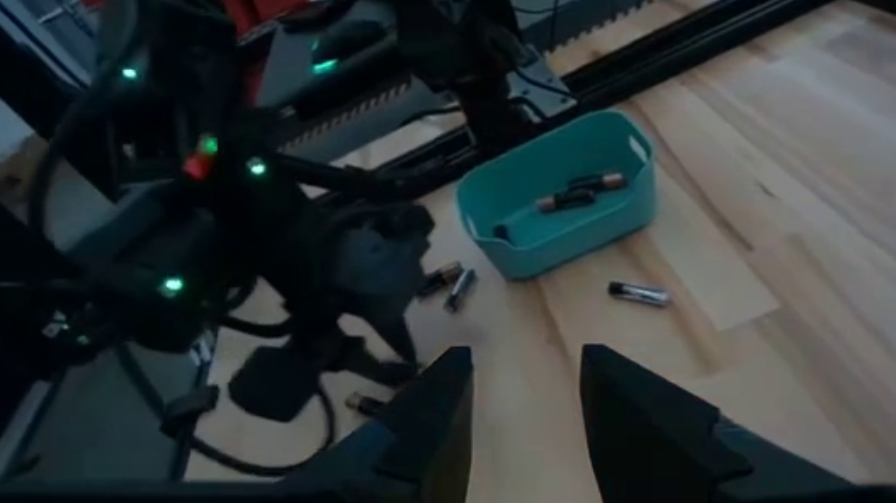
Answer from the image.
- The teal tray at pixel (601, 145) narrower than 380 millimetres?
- yes
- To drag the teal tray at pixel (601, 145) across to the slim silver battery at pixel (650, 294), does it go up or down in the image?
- down
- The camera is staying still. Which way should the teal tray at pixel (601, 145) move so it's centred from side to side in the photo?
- left
